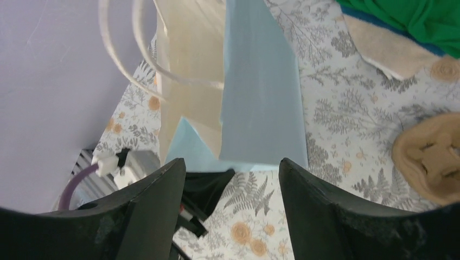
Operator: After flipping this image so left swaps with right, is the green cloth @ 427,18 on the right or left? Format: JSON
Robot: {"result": "left"}
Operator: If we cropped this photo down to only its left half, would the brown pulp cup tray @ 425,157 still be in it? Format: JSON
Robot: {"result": "no"}
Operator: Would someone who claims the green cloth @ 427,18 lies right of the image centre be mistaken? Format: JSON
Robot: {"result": "no"}
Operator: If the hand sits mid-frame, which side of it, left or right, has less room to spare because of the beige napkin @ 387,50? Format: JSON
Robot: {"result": "right"}
